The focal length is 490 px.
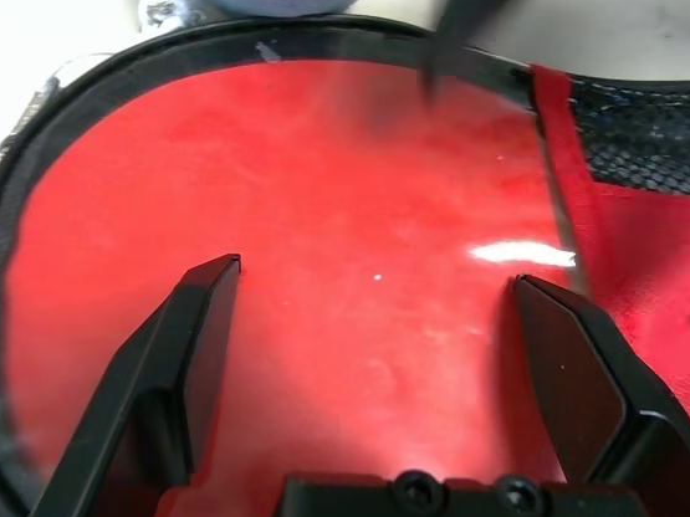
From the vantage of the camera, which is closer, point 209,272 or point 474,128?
point 209,272

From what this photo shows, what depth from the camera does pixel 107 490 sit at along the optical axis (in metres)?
0.07

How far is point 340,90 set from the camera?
0.473 feet

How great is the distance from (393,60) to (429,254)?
0.07 metres

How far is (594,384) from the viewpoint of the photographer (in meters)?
0.09

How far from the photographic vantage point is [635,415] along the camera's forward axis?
0.253ft

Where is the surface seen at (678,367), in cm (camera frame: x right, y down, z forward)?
(8.5, 2.8, 12.6)

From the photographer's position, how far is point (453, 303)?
0.12 m

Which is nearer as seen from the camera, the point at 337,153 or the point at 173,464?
the point at 173,464

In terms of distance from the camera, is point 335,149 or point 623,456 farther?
point 335,149

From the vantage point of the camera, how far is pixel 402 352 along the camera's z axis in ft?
0.37

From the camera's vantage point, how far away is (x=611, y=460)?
0.274ft

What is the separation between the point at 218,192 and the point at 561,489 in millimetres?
98

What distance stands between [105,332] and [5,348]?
0.02m

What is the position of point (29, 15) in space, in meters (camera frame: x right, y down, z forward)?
(-0.106, -0.082, 0.162)

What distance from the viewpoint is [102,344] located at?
106mm

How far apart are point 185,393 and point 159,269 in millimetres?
43
